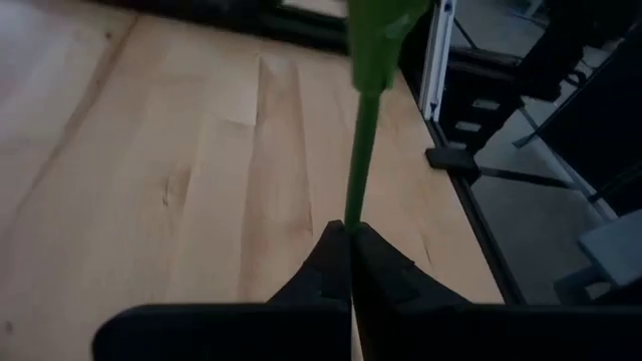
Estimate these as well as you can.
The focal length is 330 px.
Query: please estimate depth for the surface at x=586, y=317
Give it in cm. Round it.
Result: ~3 cm
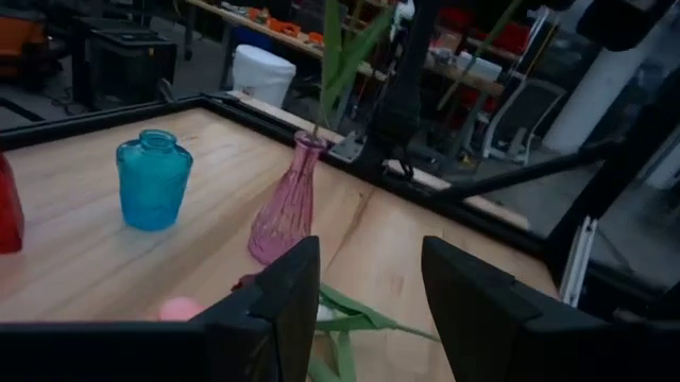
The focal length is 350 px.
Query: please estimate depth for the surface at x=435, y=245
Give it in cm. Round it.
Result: ~10 cm
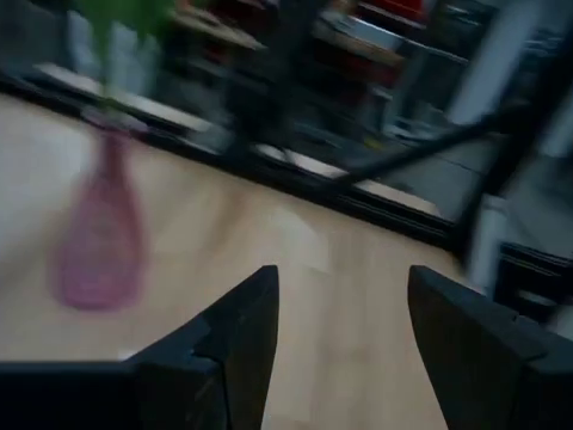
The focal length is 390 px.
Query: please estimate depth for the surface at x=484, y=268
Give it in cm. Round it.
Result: ~51 cm
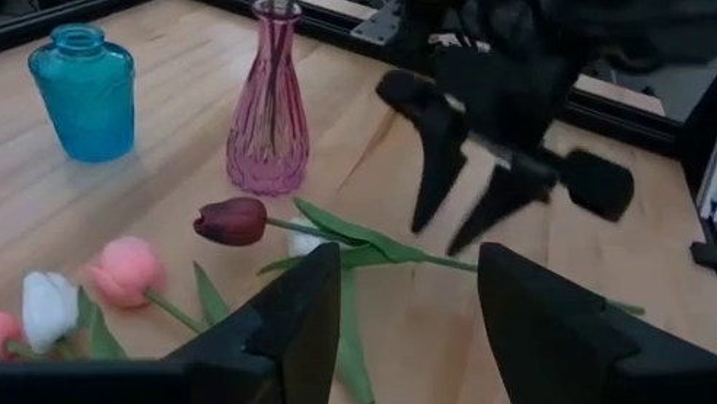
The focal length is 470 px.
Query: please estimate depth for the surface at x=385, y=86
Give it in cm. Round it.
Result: ~35 cm
